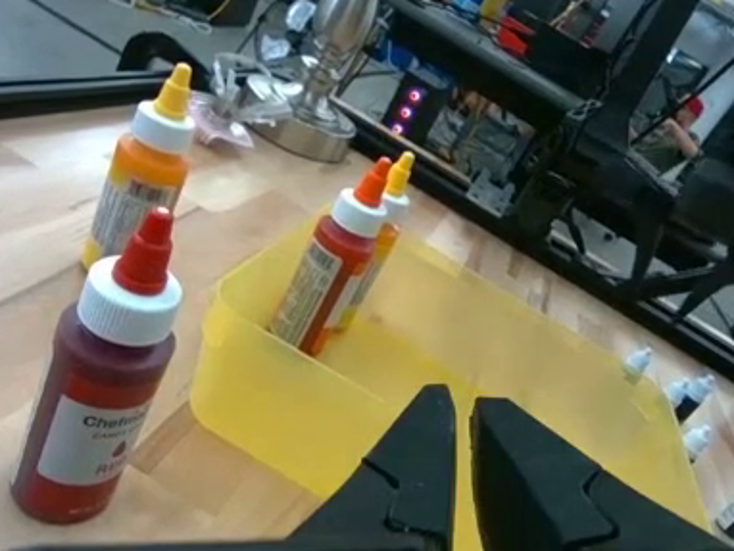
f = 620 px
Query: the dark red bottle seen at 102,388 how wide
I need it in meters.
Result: 0.034
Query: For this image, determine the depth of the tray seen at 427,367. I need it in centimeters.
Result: 44.5
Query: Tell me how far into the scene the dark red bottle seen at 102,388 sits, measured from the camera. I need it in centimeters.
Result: 19.3
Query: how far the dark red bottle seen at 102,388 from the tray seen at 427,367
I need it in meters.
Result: 0.274
